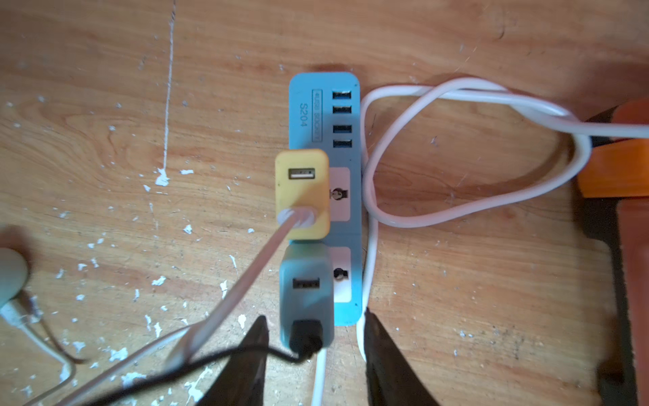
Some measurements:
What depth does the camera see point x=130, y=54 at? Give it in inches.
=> 7.5 inches
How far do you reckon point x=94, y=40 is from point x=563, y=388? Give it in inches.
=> 18.2 inches
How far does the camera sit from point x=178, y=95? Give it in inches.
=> 7.4 inches
